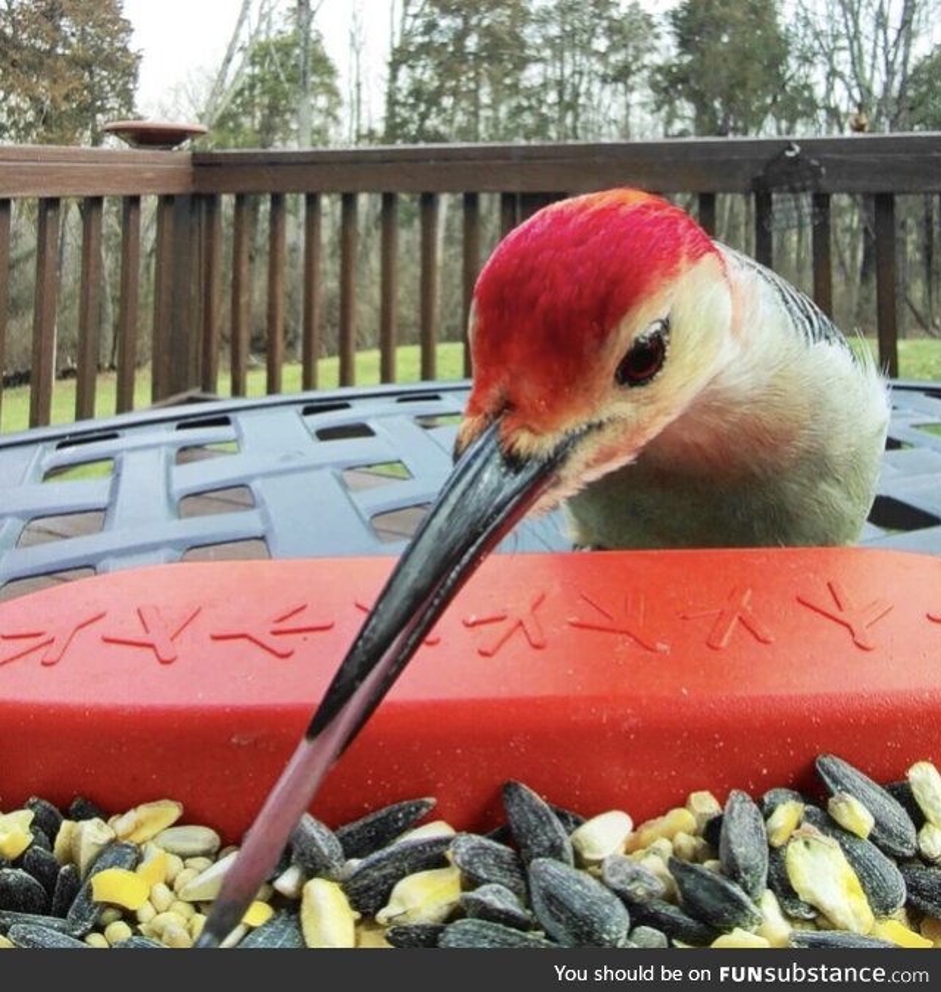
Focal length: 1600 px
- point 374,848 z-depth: 0.161m
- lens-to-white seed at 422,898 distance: 0.154m
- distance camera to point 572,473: 0.166m
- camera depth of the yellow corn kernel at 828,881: 0.156m
